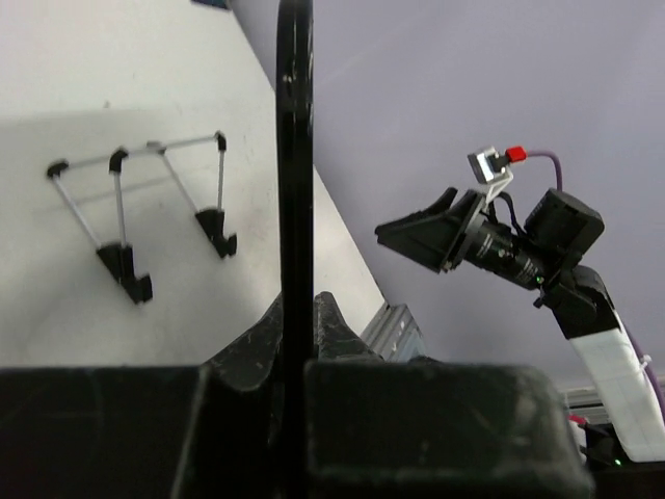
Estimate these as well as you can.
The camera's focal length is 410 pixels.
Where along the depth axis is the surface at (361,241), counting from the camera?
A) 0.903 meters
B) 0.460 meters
A) 0.903 meters
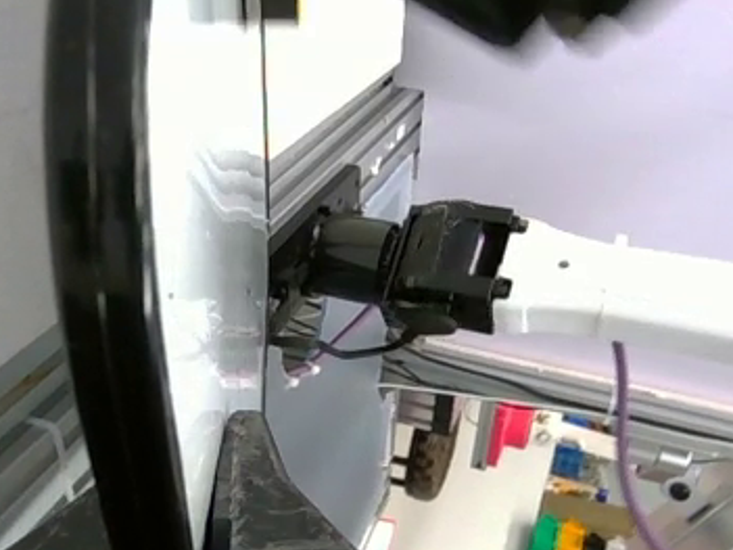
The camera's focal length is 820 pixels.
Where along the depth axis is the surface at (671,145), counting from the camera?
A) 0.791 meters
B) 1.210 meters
A) 0.791 meters
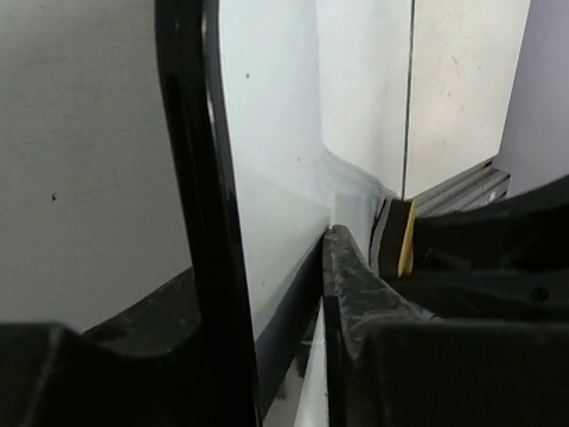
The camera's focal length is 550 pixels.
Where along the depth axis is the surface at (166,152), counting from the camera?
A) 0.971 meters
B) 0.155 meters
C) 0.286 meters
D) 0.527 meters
C) 0.286 meters
